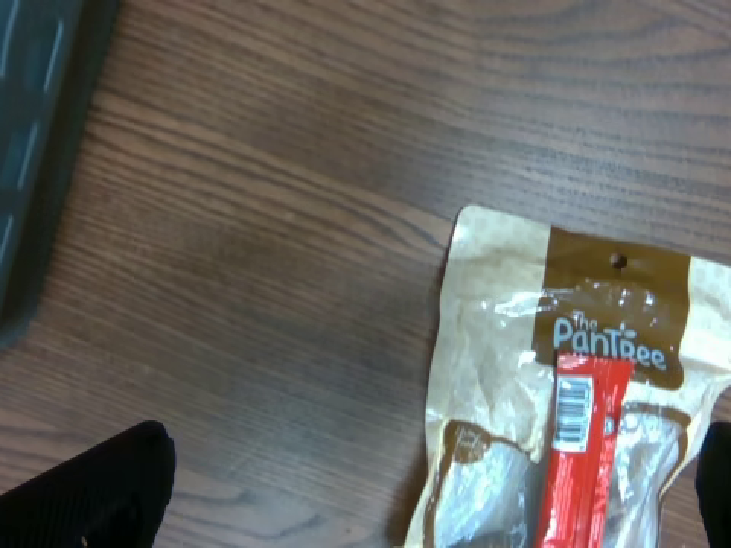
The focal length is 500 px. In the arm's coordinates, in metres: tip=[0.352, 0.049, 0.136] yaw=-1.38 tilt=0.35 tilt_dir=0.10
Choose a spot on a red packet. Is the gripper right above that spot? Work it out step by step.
Red packet: pixel (594, 378)
Spot straight below the gripper: (415, 312)
Error right in the picture: about 0.077 m
Error up in the picture: about -0.023 m
Picture right, in the arm's axes = (cos(yaw), sin(yaw)) = (cos(-1.38), sin(-1.38)) = (0.190, -0.982)
Picture up, in the arm's axes = (-sin(yaw), cos(yaw)) = (0.982, 0.190)
Move = error right * picture right + error up * picture up = 0.077 * (0.190, -0.982) + (-0.023) * (0.982, 0.190) = (-0.008, -0.080) m
Goal = tip + move = (0.352, 0.049) + (-0.008, -0.080) = (0.344, -0.031) m
Length of the move = sqrt((-0.008)^2 + (-0.080)^2) = 0.080 m
Lined up (within 0.02 m)? 0.080 >= 0.02, so no
